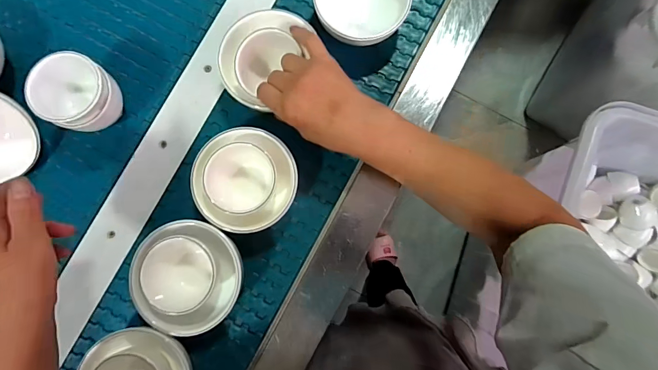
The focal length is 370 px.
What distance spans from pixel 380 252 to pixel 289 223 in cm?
84.9

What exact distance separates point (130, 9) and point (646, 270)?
1.341 metres

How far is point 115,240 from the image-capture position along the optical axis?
0.442m

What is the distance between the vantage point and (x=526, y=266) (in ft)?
1.038

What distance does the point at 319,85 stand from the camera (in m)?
0.353

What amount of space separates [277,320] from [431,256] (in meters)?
0.972

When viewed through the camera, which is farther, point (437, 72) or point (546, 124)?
point (546, 124)

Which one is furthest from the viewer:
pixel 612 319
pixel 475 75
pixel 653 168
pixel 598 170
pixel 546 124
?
pixel 475 75

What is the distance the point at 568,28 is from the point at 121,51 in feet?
4.845

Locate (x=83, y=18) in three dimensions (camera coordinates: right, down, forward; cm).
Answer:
(-31.7, -21.5, 47.4)

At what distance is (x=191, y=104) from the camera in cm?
45.8

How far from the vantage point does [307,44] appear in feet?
1.212

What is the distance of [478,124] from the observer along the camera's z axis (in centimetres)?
133.5

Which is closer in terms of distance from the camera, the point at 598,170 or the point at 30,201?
the point at 30,201

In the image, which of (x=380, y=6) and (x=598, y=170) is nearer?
(x=380, y=6)

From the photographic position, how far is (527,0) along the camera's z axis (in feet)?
4.691

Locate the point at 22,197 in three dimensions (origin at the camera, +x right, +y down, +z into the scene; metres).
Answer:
(-0.254, 0.010, 0.304)

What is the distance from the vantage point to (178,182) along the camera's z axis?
1.484 ft

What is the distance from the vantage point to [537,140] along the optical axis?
1.337m

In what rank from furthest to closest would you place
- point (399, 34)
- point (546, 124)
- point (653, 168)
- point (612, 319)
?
point (546, 124)
point (653, 168)
point (399, 34)
point (612, 319)

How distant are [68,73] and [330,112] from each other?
30.5 cm

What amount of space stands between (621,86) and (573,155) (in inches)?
11.72

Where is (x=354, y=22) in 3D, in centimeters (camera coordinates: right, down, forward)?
(3.3, -20.8, 46.9)
